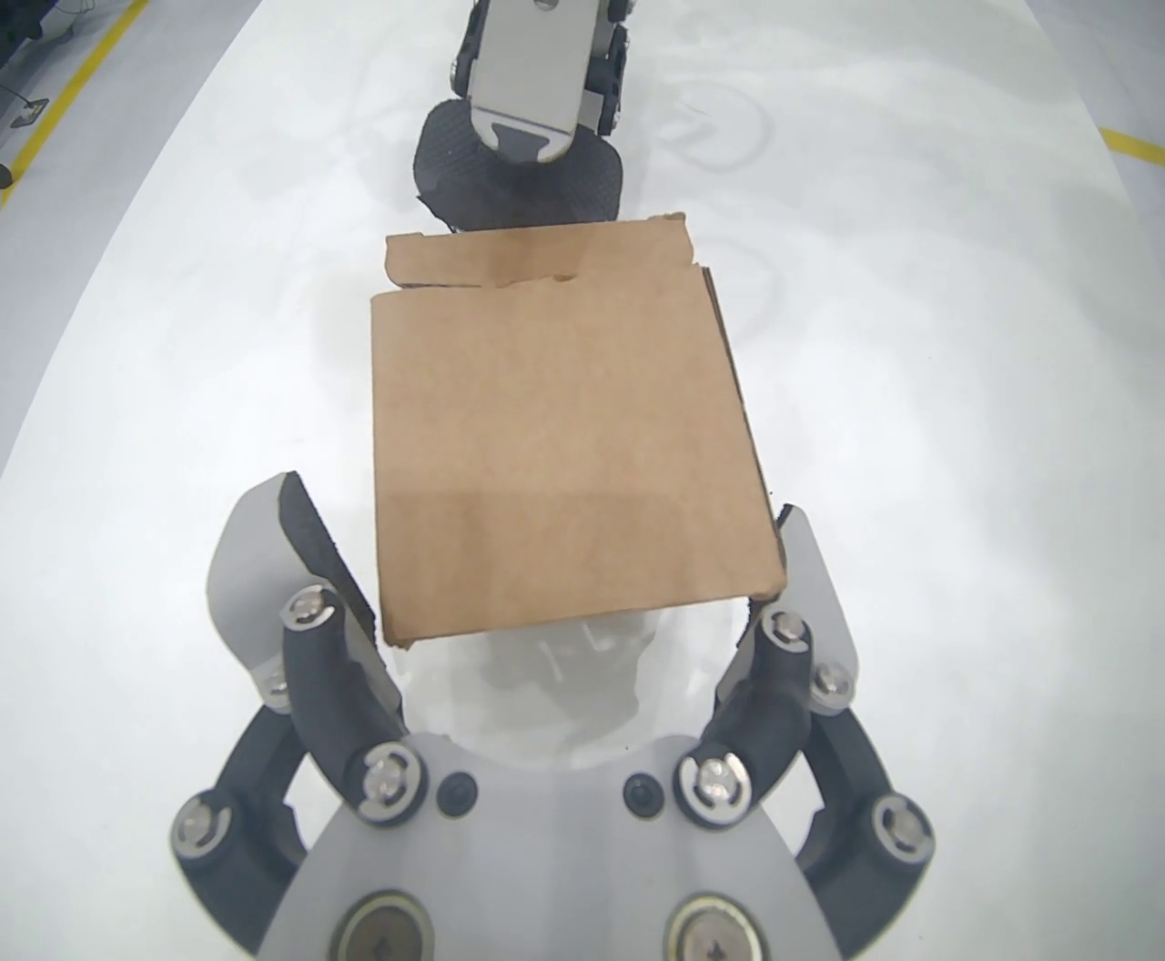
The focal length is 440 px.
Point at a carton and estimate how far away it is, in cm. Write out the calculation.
Location: (565, 440)
Edges: (373, 444), (741, 397)
Apparent size = sqrt((741 - 373)**2 + (444 - 397)**2) = 371 px
Physical size ~ 8.3 cm
Distance = focal length * physical size / apparent size = 440 * 8.3 / 371 = 9.8 cm
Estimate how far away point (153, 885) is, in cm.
12.9
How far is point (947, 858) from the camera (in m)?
0.14
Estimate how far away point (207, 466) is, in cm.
17.3
